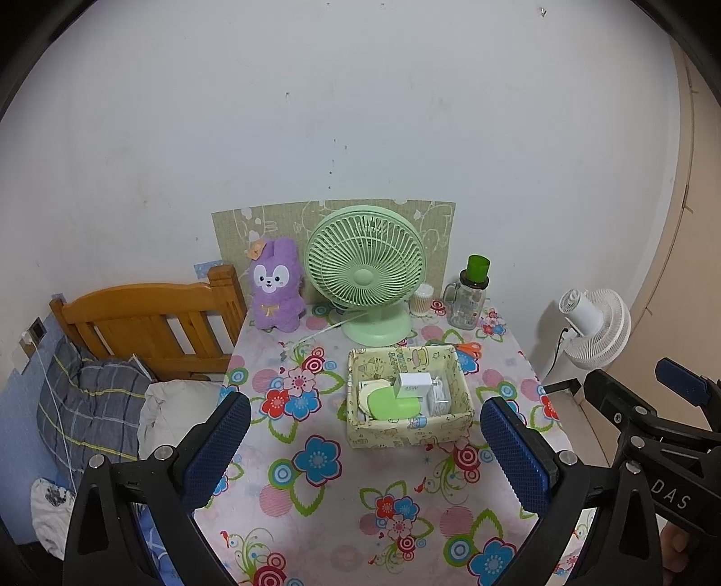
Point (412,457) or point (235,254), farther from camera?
Point (235,254).

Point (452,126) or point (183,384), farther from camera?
Point (183,384).

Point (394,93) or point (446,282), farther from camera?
Point (446,282).

